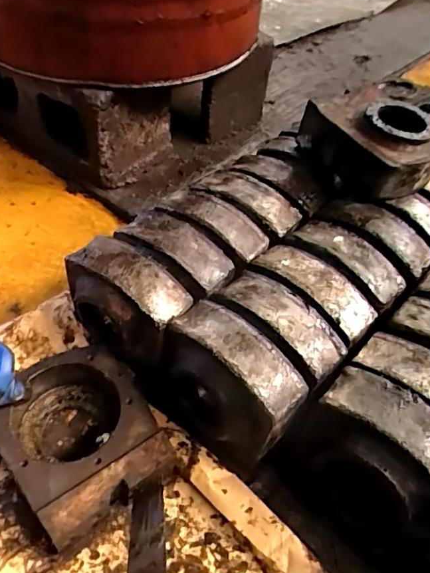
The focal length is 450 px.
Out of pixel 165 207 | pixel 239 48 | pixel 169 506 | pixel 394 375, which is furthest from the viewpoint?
pixel 239 48

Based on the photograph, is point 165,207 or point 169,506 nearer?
point 169,506

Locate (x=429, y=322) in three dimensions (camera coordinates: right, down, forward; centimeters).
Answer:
(24.2, 4.0, 51.5)

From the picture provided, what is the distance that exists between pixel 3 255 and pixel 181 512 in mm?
502

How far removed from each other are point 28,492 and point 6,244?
457 millimetres

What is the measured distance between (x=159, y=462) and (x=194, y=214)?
0.31 metres

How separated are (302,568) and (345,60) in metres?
1.24

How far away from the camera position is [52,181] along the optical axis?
2.962ft

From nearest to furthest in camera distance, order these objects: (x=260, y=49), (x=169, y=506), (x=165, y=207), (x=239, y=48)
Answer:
(x=169, y=506) < (x=165, y=207) < (x=239, y=48) < (x=260, y=49)

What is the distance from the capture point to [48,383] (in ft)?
1.84

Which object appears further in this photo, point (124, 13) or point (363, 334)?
point (124, 13)

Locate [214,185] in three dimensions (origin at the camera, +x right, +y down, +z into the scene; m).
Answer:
(-0.001, -0.143, 0.649)

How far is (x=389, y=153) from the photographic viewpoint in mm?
590

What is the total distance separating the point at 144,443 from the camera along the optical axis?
49.2cm

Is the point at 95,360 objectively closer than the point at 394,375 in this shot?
No

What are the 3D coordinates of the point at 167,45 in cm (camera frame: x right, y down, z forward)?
(-7.4, -37.3, 70.7)

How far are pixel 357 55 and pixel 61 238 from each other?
1.00 m

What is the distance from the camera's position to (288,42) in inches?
50.46

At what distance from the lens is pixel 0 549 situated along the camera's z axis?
462 mm

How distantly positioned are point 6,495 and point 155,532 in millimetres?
210

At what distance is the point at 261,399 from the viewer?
0.44m

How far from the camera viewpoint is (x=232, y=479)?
0.52 meters

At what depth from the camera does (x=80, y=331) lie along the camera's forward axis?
0.62m
